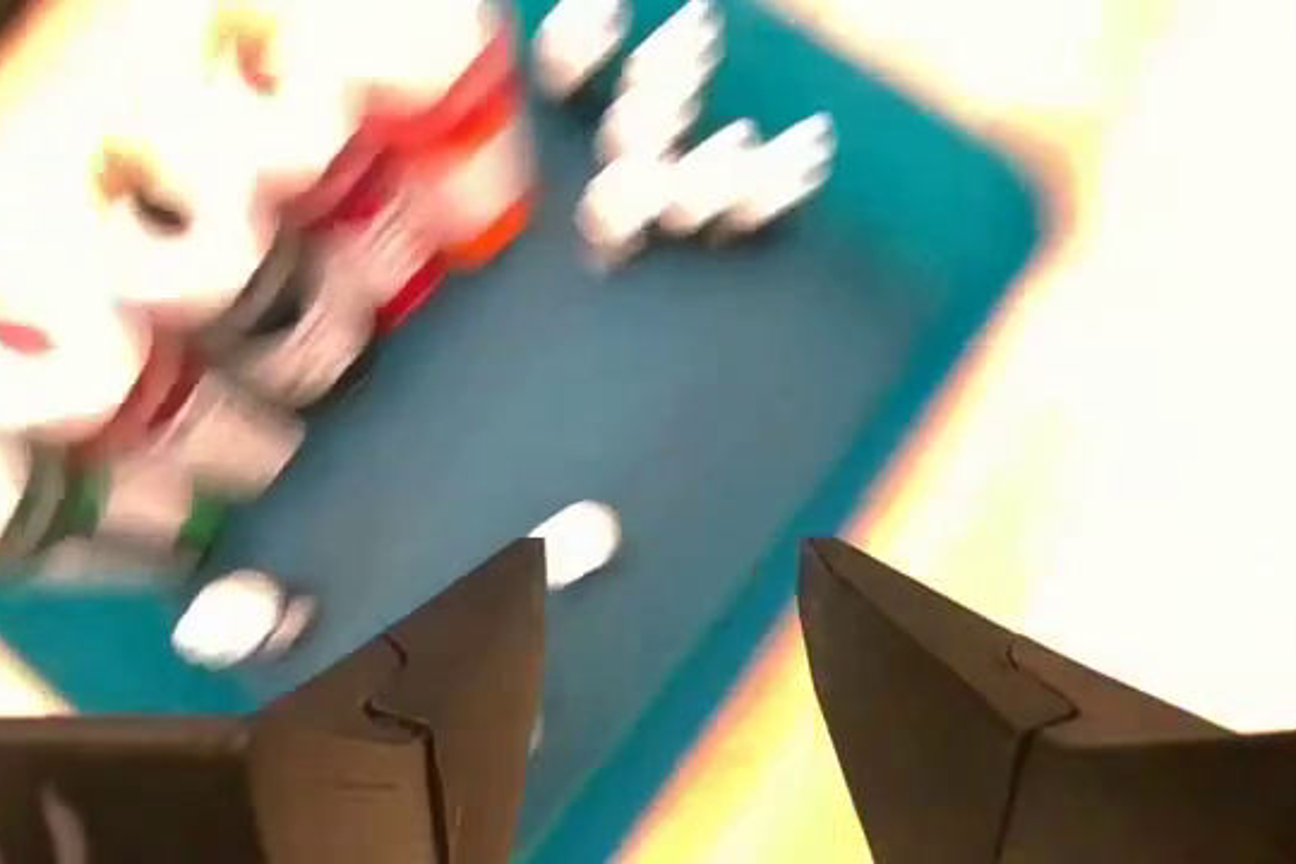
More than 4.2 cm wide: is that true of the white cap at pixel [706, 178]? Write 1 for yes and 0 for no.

0

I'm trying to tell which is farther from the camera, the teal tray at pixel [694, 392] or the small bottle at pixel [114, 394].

The teal tray

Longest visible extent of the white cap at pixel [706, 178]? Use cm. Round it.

About 4 cm

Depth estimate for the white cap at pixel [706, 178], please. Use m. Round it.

About 0.24 m

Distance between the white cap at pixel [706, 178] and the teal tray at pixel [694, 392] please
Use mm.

About 65 mm

